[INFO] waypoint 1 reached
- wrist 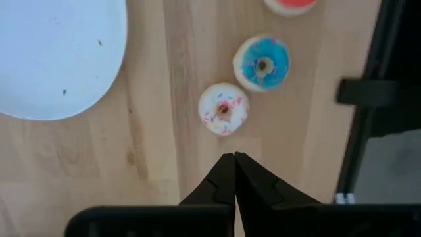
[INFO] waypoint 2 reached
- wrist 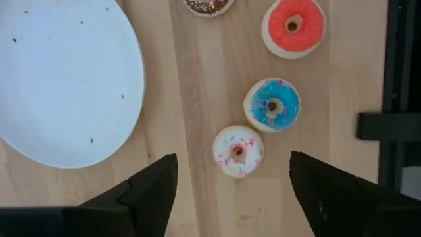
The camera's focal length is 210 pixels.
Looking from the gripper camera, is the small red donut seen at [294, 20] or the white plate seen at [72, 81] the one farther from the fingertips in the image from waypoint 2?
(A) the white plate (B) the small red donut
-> (A) the white plate
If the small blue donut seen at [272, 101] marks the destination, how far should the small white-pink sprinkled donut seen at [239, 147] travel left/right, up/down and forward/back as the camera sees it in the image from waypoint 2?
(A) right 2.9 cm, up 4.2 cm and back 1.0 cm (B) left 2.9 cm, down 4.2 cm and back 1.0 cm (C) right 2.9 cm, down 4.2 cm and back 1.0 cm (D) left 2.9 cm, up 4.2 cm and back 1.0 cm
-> (A) right 2.9 cm, up 4.2 cm and back 1.0 cm
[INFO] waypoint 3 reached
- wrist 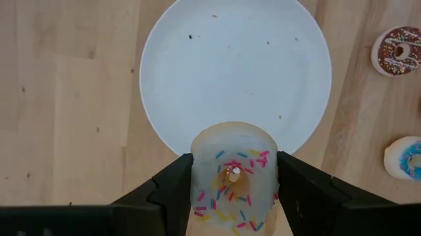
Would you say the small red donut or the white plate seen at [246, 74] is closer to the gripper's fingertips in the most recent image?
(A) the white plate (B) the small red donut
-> (A) the white plate
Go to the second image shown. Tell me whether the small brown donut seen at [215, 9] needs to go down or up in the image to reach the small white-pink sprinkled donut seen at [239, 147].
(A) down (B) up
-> (A) down
